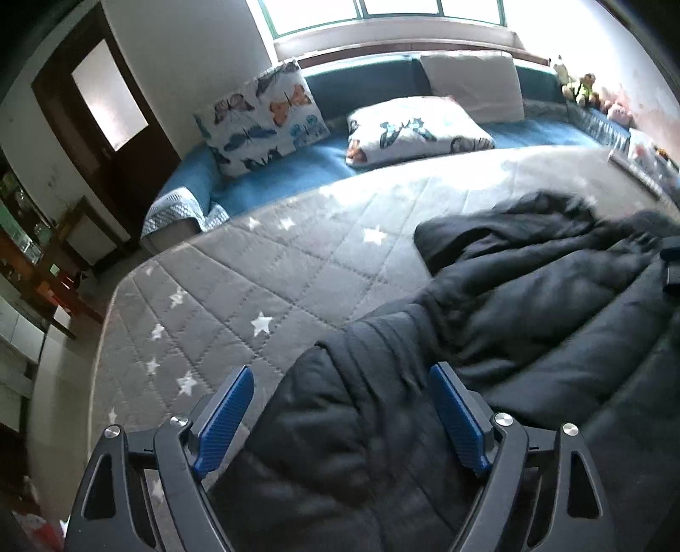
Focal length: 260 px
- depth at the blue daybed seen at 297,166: 103.0 cm
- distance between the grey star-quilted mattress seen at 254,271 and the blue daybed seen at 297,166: 93.1 cm
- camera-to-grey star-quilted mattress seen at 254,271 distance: 27.5 cm
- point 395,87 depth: 103.9 cm
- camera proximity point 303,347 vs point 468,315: point 468,315
